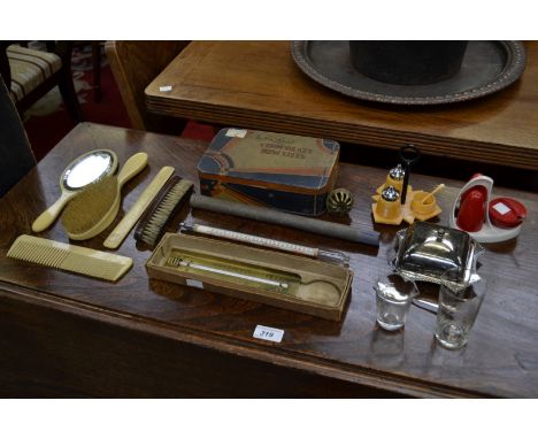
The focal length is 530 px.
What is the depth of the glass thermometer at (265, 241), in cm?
87.6
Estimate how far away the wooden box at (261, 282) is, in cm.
82.7
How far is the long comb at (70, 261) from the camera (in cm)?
86.4
